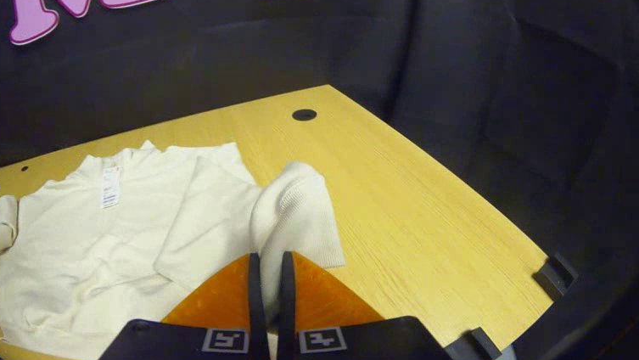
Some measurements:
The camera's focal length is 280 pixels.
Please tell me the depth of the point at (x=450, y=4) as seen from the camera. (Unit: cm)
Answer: 49.5 centimetres.
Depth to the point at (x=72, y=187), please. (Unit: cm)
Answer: 36.2 centimetres.
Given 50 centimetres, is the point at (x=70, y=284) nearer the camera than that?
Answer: Yes.
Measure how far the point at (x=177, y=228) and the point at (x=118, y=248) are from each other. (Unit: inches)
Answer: 3.7 inches.
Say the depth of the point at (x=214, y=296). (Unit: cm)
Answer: 9.6 centimetres.
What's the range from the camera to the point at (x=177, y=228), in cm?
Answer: 31.9 centimetres.
